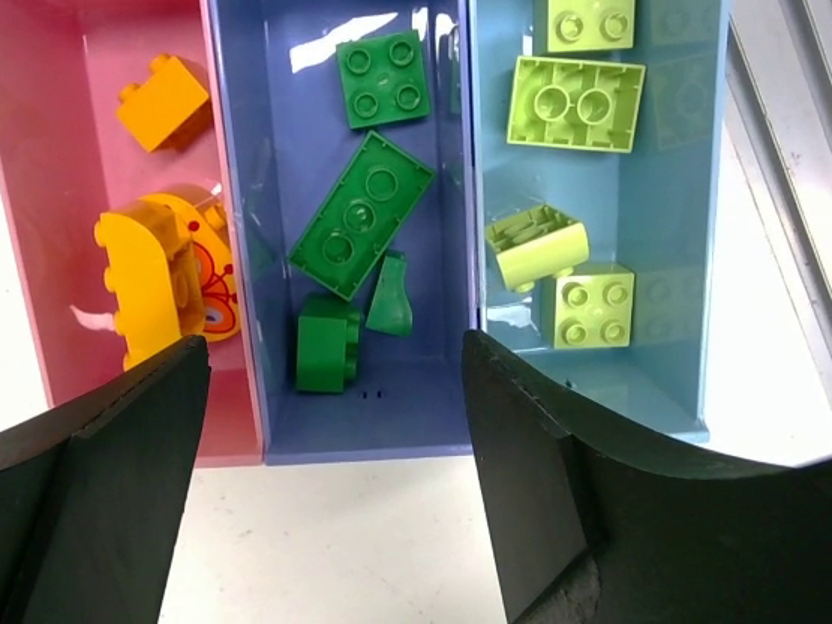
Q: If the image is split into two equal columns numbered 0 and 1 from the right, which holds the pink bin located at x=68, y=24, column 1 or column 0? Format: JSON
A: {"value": "column 1"}
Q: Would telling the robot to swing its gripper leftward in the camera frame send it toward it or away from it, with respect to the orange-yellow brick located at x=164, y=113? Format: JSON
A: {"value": "toward it"}
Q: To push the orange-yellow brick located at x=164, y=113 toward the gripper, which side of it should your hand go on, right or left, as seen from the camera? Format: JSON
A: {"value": "left"}
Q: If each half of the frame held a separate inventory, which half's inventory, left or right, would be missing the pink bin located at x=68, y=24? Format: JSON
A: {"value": "right"}
